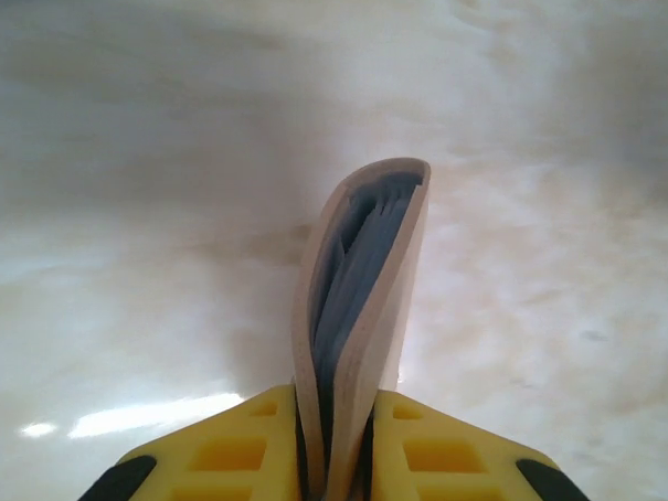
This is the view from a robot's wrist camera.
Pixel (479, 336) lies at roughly 0.210 meters from the camera.
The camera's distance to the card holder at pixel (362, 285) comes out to 0.092 meters.
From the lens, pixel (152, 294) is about 0.153 meters away.
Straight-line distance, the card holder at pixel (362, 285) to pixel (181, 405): 0.109 meters.
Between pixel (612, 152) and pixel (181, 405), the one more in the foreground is pixel (181, 405).
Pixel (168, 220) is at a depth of 0.151 meters.
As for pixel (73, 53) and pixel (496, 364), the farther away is pixel (496, 364).
